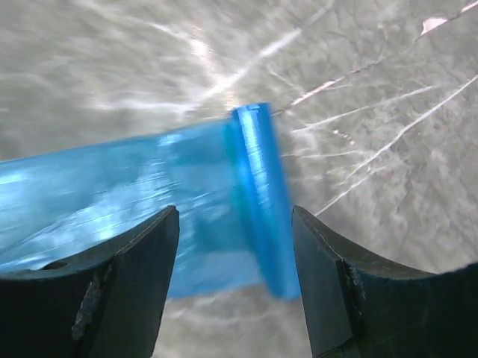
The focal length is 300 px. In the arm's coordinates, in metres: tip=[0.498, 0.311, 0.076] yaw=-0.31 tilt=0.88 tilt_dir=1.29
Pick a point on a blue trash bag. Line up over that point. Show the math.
Blue trash bag: pixel (67, 201)
Going straight down, the gripper lands at: (240, 205)
Gap right in the image: about -0.125 m
Gap up in the image: about 0.002 m
Image right, in the arm's axes = (cos(yaw), sin(yaw)) = (cos(-0.31), sin(-0.31)) = (0.952, -0.305)
Image up, in the arm's axes = (-sin(yaw), cos(yaw)) = (0.305, 0.952)
Move = gap right * image right + gap up * image up = -0.125 * (0.952, -0.305) + 0.002 * (0.305, 0.952) = (-0.118, 0.040) m
Target = tip + move = (0.498, 0.311) + (-0.118, 0.040) = (0.380, 0.351) m
Distance to move = sqrt((-0.118)^2 + 0.040^2) = 0.125 m
Lined up already (within 0.02 m)? 0.125 >= 0.02, so no
